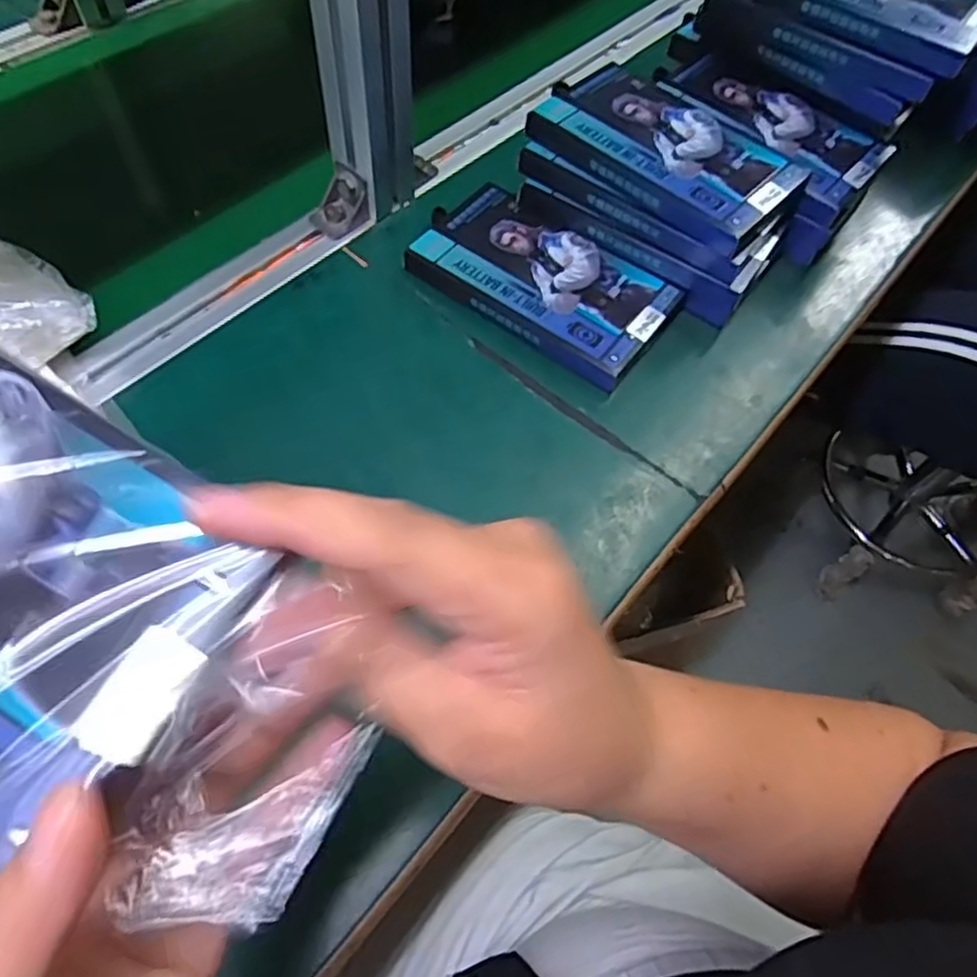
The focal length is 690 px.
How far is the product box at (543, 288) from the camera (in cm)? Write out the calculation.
Endpoints: (430, 224), (641, 350)
True span ≈ 16.4 cm
Apparent span = √((641 - 430)² + (350 - 224)²) = 246 px
Depth = focal length · true span / apparent span = 690 · 16.4 / 246 = 46.0 cm
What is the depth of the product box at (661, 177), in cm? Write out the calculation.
Endpoints: (555, 92), (771, 216)
True span ≈ 16.4 cm
Apparent span = √((771 - 555)² + (216 - 92)²) = 249 px
Depth = focal length · true span / apparent span = 690 · 16.4 / 249 = 45.4 cm
